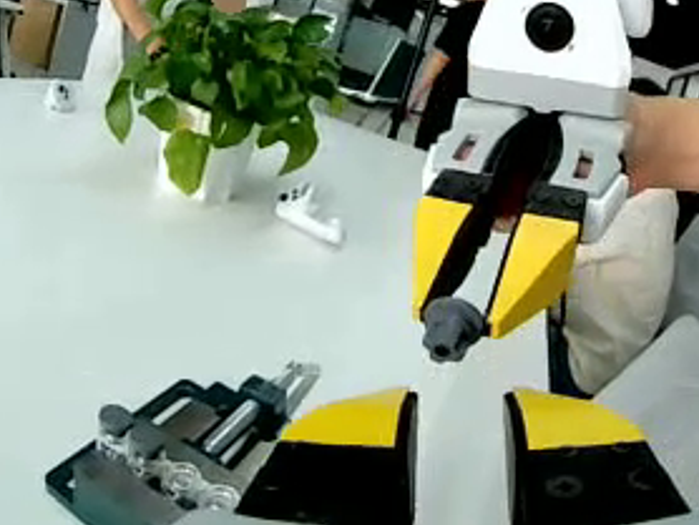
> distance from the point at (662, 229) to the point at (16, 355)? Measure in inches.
44.4 in.
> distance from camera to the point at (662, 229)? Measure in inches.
39.0 in.
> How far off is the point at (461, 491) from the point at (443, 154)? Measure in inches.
10.1 in.
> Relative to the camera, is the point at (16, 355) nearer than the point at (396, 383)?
Yes.
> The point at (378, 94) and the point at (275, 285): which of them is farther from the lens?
The point at (378, 94).
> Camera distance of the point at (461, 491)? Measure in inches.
14.1 in.
